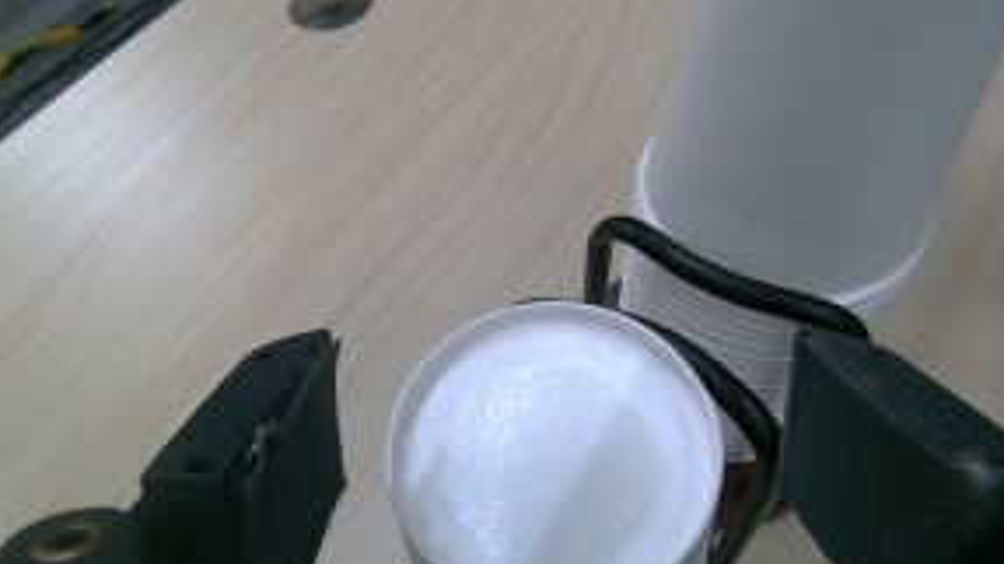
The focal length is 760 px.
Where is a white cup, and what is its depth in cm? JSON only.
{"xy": [554, 439], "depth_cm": 12.4}
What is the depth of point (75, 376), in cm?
31.7
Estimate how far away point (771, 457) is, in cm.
14.0
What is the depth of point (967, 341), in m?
0.291
